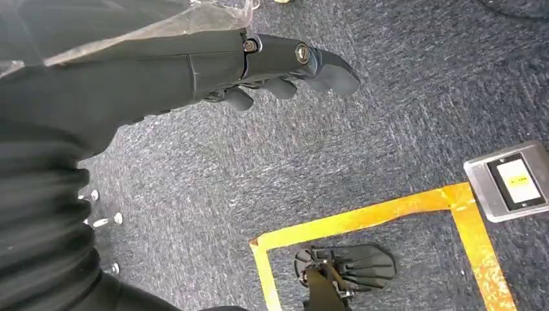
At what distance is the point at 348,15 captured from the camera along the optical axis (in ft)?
2.17

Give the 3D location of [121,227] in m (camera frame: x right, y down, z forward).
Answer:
(-0.634, 0.291, 1.164)

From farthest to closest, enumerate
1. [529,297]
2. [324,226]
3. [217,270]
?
[217,270], [324,226], [529,297]

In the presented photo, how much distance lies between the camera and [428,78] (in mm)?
572

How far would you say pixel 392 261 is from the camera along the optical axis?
0.60m

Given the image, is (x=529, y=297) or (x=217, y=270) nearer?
(x=529, y=297)

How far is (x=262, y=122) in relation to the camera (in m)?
0.79

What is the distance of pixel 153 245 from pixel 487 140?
42.19 inches

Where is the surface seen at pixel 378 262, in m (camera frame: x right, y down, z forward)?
(0.229, 0.231, 0.612)

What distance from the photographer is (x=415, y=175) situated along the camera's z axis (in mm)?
586

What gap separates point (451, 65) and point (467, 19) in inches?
3.49

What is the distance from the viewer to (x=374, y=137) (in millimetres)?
631

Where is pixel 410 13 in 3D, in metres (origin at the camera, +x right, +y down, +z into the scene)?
(0.289, -0.305, 0.591)

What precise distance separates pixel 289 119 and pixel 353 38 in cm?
24.6

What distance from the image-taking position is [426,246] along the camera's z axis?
22.62 inches

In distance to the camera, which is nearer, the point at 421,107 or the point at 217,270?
the point at 421,107

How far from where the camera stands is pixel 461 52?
1.780ft

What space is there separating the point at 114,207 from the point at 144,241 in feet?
0.75

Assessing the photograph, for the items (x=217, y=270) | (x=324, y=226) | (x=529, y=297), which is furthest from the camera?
(x=217, y=270)

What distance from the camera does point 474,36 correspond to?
53.1 centimetres

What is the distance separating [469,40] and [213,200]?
0.76 metres

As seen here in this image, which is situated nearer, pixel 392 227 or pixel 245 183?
pixel 392 227

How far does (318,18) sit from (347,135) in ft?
1.00
